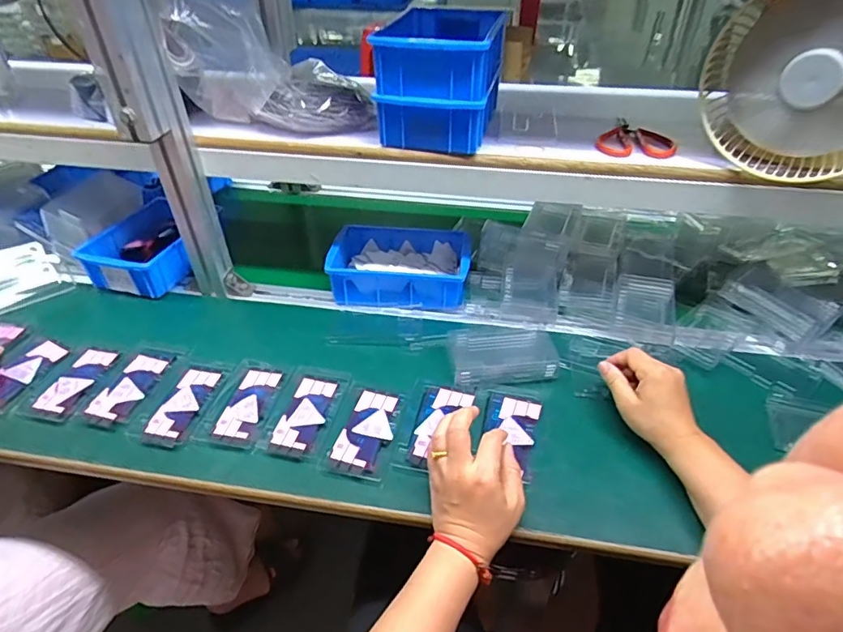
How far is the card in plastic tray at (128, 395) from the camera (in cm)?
64.2
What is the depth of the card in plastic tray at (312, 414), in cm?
61.0
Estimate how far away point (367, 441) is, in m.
0.584
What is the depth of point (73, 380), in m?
0.644
